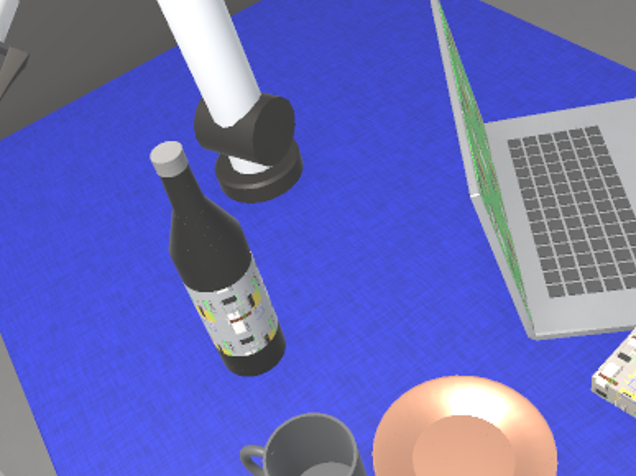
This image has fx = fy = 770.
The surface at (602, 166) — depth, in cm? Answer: Approx. 96.0 cm
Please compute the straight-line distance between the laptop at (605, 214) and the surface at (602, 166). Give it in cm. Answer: Approx. 8.1 cm
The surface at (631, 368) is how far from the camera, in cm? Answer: Approx. 75.3 cm
